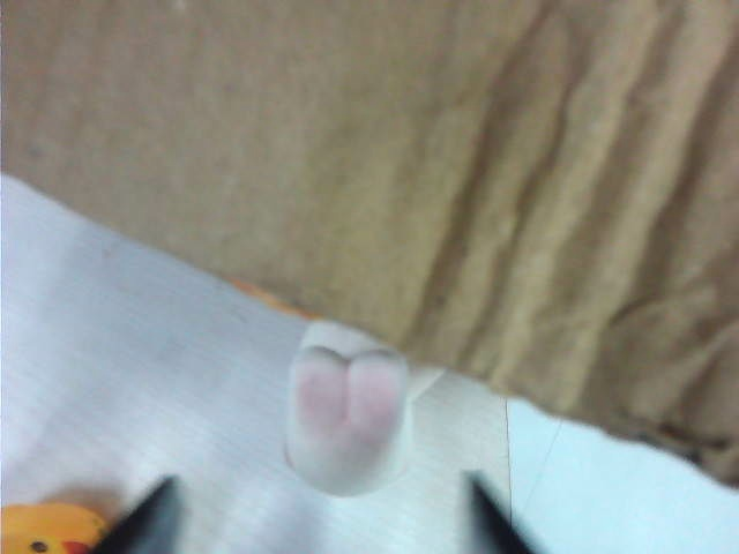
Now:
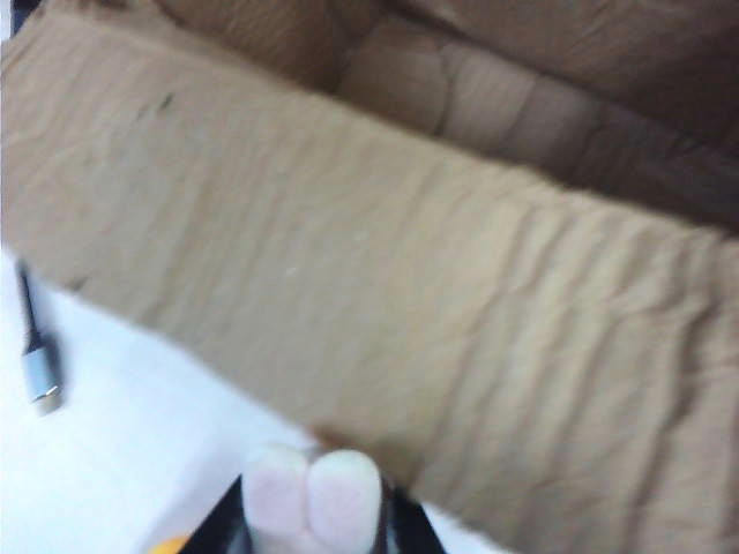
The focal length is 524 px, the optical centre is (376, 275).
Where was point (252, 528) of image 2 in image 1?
moved
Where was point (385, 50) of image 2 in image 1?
out of view
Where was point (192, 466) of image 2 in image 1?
[40, 414]
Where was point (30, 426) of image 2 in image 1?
out of view
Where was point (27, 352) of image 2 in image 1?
out of view
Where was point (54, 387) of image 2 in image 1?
out of view
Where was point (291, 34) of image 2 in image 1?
out of view
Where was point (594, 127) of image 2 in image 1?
out of view
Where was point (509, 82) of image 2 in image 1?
out of view
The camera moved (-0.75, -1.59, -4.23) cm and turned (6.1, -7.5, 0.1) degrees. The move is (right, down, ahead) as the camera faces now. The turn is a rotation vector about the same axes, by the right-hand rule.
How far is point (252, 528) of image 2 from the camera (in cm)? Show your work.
In image 1: it moved, so can't triangulate
Depth by eye: about 8.3 cm
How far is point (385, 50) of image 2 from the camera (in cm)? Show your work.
In image 1: out of view, so can't triangulate
Depth by eye: about 24.9 cm
